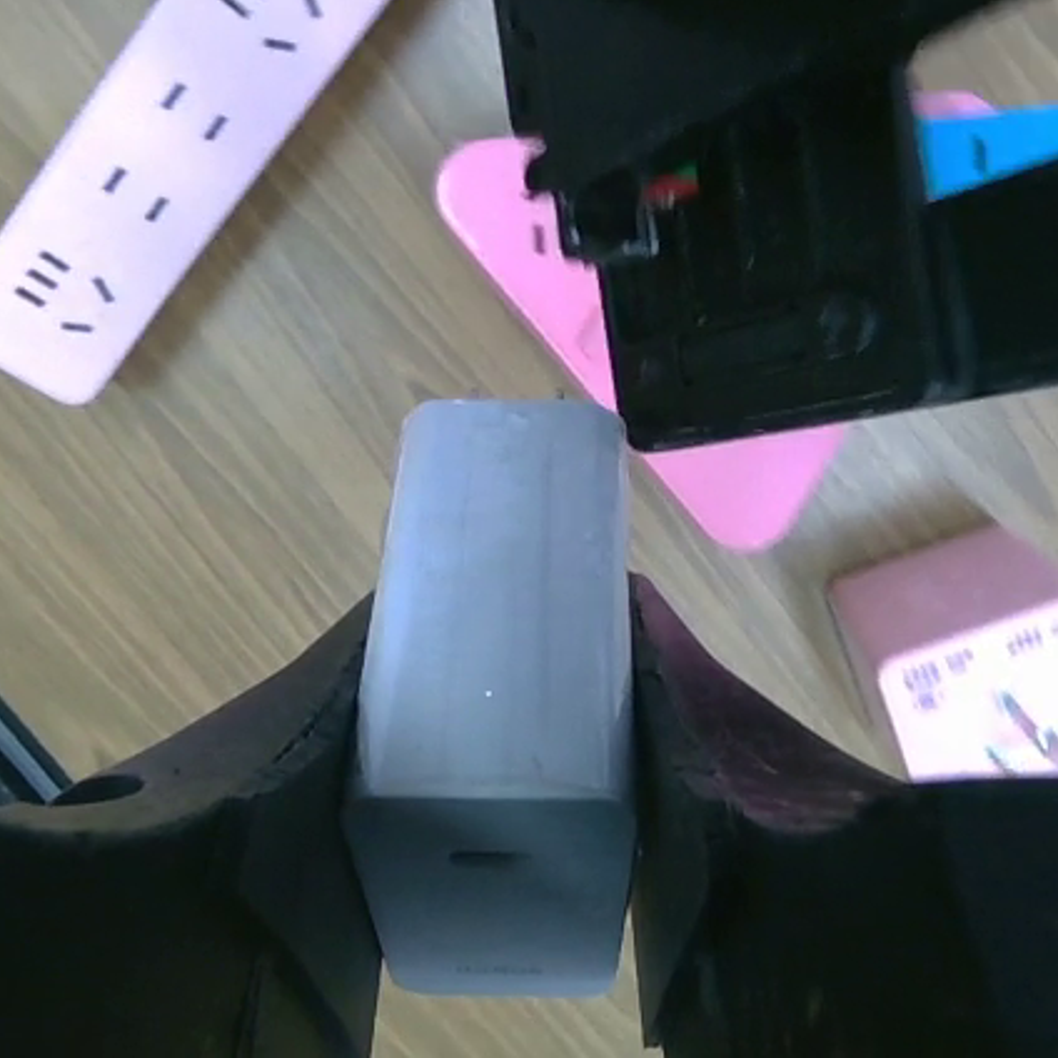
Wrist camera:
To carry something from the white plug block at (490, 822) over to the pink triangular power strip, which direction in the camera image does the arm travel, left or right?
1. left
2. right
2.
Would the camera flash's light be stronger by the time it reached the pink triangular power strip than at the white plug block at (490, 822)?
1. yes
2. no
2.
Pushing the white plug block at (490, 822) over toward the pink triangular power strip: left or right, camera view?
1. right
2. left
1.
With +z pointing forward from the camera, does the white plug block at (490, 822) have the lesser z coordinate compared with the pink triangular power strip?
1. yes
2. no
1.
